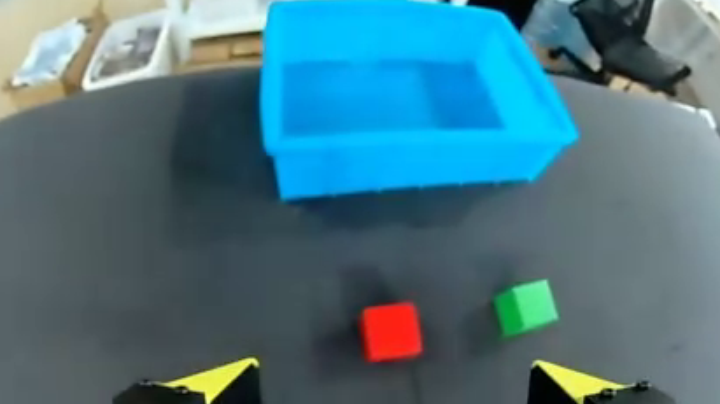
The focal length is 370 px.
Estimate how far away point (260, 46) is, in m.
1.284
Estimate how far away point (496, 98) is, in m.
0.348
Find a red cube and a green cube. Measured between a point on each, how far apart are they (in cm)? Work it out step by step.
Red cube: pixel (391, 327), depth ≈ 21.2 cm
Green cube: pixel (524, 308), depth ≈ 23.5 cm
Difference in the image plane ≈ 9.0 cm
Depth difference = 23.5 - 21.2 = 2.3 cm
Distance = √(difference in the image plane² + depth difference²) = √(9.0² + 2.3²) = 9.3 cm
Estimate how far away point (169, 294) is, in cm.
21.5
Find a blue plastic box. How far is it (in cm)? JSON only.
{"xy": [388, 91], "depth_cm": 32.8}
